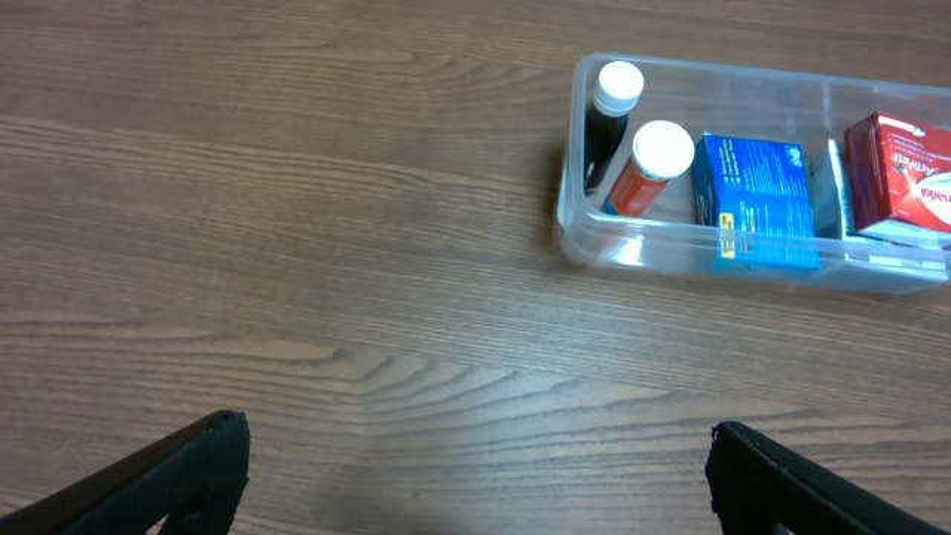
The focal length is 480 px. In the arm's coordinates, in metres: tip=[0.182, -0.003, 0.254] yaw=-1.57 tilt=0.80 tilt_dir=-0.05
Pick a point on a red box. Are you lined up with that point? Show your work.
Red box: at (896, 147)
Spot straight below the gripper: (455, 439)
Offset right in the picture ~ 0.309 m
Offset up in the picture ~ 0.199 m
Picture right, in the arm's axes = (cos(yaw), sin(yaw)) = (cos(-1.57), sin(-1.57)) = (0.001, -1.000)
Picture up, in the arm's axes = (-sin(yaw), cos(yaw)) = (1.000, 0.001)
Move = offset right * picture right + offset up * picture up = 0.309 * (0.001, -1.000) + 0.199 * (1.000, 0.001) = (0.199, -0.309) m
Goal = tip + move = (0.182, -0.003) + (0.199, -0.309) = (0.381, -0.312) m
Distance to move = sqrt(0.199**2 + (-0.309)**2) = 0.368 m
Lined up (within 0.02 m)? 0.368 >= 0.02, so no
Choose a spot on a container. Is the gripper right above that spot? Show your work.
Container: at (721, 98)
Spot straight below the gripper: (455, 439)
Offset right in the picture ~ 0.193 m
Offset up in the picture ~ 0.244 m
Picture right, in the arm's axes = (cos(yaw), sin(yaw)) = (cos(-1.57), sin(-1.57)) = (0.001, -1.000)
Picture up, in the arm's axes = (-sin(yaw), cos(yaw)) = (1.000, 0.001)
Move = offset right * picture right + offset up * picture up = 0.193 * (0.001, -1.000) + 0.244 * (1.000, 0.001) = (0.244, -0.193) m
Goal = tip + move = (0.182, -0.003) + (0.244, -0.193) = (0.426, -0.196) m
Distance to move = sqrt(0.244**2 + (-0.193)**2) = 0.311 m
Lined up (within 0.02 m)? 0.311 >= 0.02, so no
